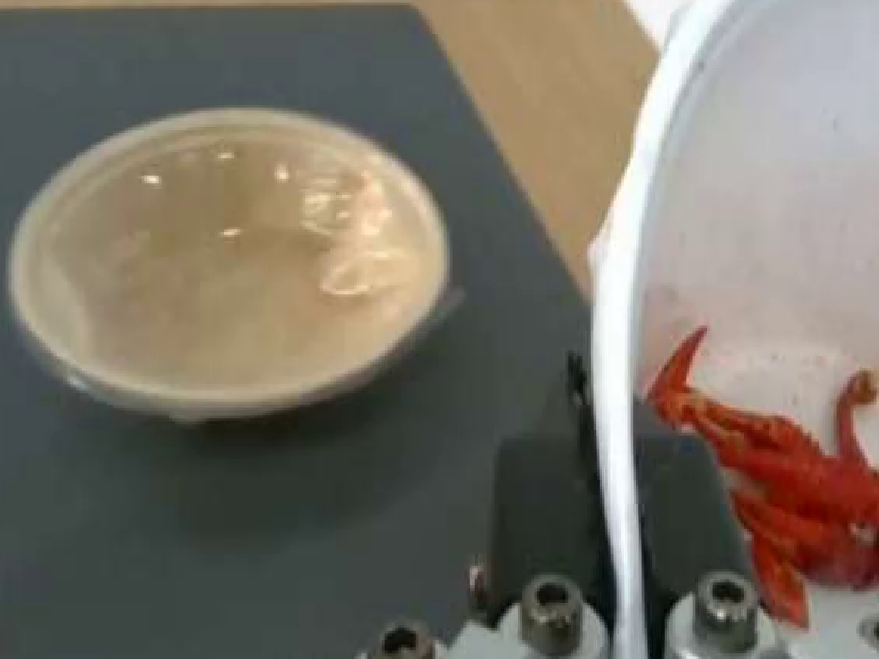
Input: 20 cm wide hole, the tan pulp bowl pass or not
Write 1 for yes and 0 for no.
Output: 1
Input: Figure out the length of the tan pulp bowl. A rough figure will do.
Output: 21 cm
